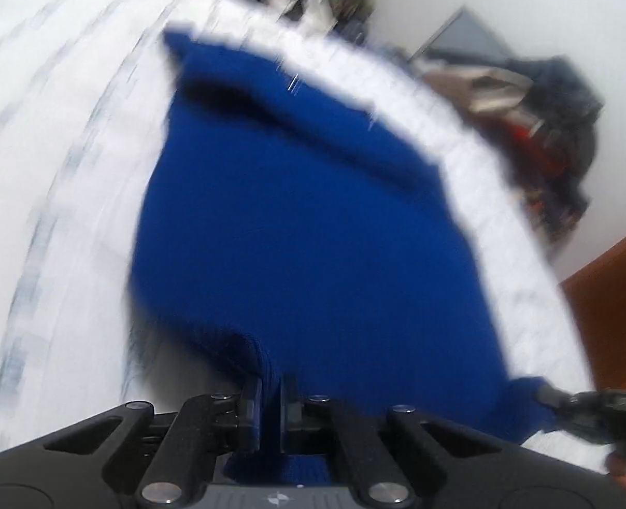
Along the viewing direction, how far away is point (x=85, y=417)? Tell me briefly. Point (x=85, y=417) is at a depth of 14.1 centimeters.
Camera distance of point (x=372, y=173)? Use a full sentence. From where the picture was taken, point (x=372, y=173) is about 44.8 centimeters away.
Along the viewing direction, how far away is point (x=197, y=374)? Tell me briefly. Point (x=197, y=374) sits 19.0 centimeters from the camera.
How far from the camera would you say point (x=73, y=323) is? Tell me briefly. The image puts point (x=73, y=323) at a depth of 16.2 centimeters.
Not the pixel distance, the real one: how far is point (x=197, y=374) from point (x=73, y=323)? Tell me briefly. The Euclidean distance from point (x=197, y=374) to point (x=73, y=323) measures 7.0 centimeters.
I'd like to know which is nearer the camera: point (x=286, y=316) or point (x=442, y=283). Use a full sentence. The nearer to the camera, of point (x=286, y=316) and point (x=442, y=283), is point (x=286, y=316).
